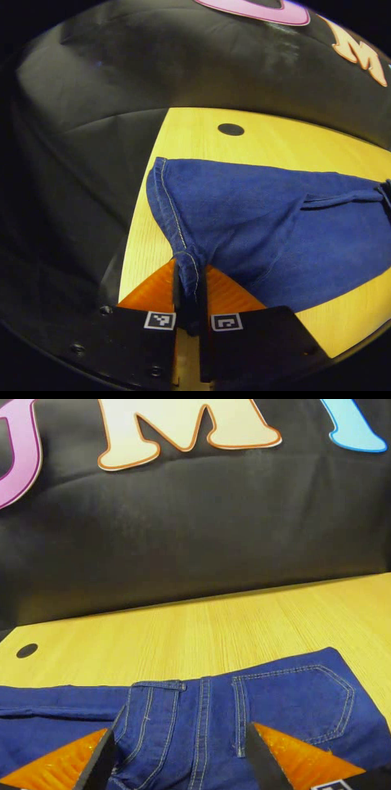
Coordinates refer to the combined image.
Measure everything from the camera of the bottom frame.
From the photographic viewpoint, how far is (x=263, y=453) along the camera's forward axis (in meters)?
0.432

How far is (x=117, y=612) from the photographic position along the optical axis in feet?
1.873

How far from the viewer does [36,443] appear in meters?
0.371

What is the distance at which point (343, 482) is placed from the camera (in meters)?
0.451

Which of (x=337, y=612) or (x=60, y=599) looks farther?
(x=60, y=599)

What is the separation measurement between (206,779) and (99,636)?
1.268 ft

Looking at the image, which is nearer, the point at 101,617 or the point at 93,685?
the point at 93,685

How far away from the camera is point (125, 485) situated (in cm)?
44.7

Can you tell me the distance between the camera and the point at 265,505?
47.7 cm

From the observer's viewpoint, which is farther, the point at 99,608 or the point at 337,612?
the point at 99,608

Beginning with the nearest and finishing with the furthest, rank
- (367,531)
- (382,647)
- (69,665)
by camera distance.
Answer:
(382,647) < (69,665) < (367,531)

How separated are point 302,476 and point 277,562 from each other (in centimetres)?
21.7

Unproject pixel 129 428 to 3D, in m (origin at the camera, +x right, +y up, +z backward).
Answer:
(-0.116, 0.368, -0.396)

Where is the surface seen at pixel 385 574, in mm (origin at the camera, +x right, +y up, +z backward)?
(497, 75, -554)

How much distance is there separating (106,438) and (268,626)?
1.646ft

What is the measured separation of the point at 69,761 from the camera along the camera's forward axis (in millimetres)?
87

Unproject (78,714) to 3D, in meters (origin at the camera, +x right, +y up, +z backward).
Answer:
(-0.128, -0.148, -0.238)

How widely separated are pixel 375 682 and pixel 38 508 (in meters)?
0.675

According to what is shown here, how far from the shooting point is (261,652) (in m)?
0.372

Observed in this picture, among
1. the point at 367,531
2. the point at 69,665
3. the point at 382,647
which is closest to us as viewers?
the point at 382,647

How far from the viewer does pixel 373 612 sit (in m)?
0.415

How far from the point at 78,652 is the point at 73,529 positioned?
280mm
